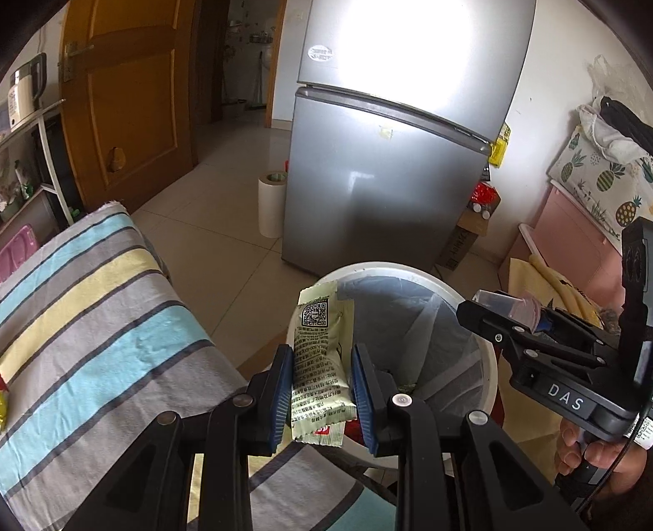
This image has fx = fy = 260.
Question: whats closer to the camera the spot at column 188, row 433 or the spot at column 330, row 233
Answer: That would be the spot at column 188, row 433.

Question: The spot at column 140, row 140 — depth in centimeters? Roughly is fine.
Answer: Maybe 91cm.

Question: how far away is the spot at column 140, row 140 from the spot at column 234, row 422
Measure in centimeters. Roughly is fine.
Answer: Around 141cm.

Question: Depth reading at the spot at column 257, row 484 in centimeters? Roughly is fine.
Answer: Its depth is about 11cm.

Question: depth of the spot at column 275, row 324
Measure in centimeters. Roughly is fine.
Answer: About 76cm from the camera.

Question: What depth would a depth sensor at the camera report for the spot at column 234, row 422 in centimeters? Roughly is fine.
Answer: Roughly 6cm.

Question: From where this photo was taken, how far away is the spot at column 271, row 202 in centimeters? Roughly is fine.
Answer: 92cm from the camera.

